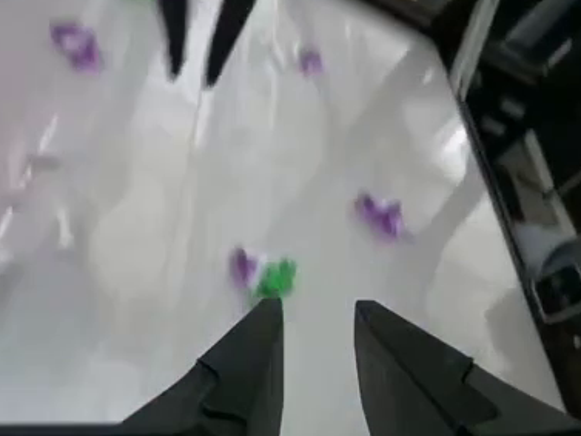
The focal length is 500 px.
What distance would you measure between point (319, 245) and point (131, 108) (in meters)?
0.157

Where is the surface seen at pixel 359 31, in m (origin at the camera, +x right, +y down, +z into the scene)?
(0.081, -0.219, 0.596)

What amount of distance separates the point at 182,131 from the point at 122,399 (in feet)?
0.619

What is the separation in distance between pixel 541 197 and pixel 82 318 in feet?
9.493

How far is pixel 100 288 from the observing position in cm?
24.8

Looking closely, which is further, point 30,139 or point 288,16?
point 288,16

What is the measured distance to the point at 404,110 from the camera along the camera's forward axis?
0.533m

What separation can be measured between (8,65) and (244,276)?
7.66 inches

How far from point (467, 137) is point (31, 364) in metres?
0.502

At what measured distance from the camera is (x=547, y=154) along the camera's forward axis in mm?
2910

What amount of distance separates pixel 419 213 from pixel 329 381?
7.83 inches

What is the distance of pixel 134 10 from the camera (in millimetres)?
401

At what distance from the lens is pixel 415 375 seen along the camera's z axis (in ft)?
0.233

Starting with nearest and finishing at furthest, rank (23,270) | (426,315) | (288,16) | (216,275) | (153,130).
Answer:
(23,270), (216,275), (153,130), (426,315), (288,16)

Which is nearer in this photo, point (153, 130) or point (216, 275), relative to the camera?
point (216, 275)

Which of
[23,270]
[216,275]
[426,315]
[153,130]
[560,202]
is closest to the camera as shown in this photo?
[23,270]

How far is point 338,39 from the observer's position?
1.824ft

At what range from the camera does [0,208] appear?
246 millimetres

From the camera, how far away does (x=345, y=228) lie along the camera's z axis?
37.2 centimetres

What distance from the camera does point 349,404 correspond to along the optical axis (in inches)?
11.09

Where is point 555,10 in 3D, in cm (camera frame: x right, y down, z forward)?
(113.8, -89.4, 219.6)

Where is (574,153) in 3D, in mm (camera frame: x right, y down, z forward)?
(1544, -352, 2768)

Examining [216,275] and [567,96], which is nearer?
[216,275]
